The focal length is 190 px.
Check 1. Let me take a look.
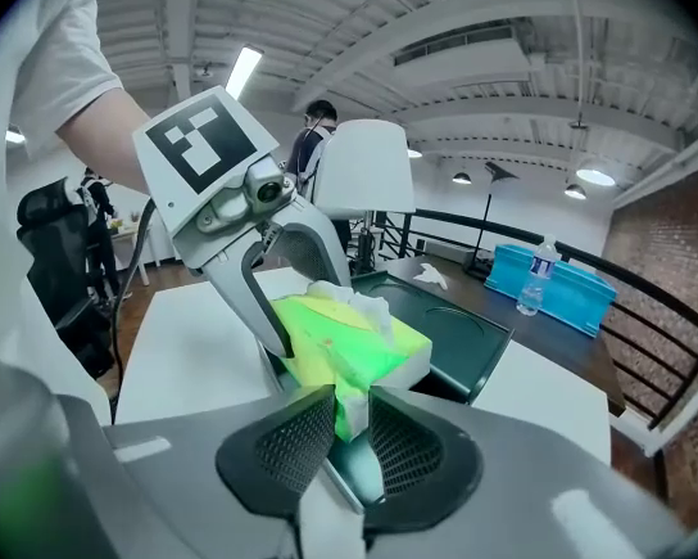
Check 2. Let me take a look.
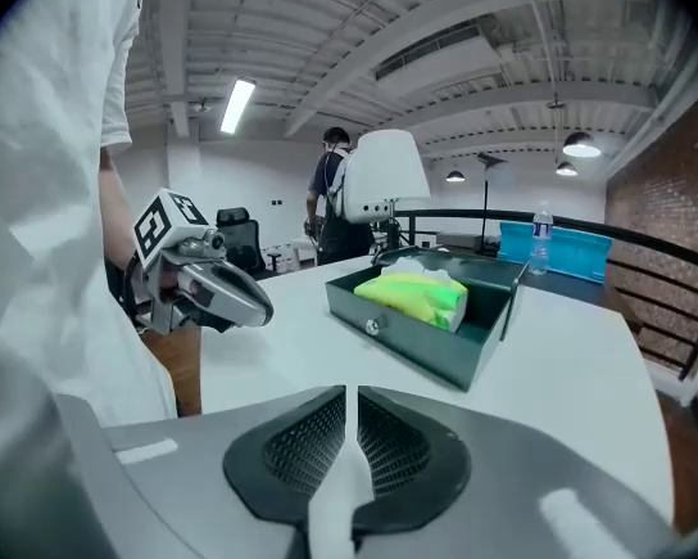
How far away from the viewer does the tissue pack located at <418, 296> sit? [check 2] around 21.3cm
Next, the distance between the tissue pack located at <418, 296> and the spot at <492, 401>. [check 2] around 13.2cm
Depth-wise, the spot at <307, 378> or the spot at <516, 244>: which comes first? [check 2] the spot at <307, 378>
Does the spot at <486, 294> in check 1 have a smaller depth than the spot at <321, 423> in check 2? nope
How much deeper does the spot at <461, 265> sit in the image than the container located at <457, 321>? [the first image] around 60.0cm
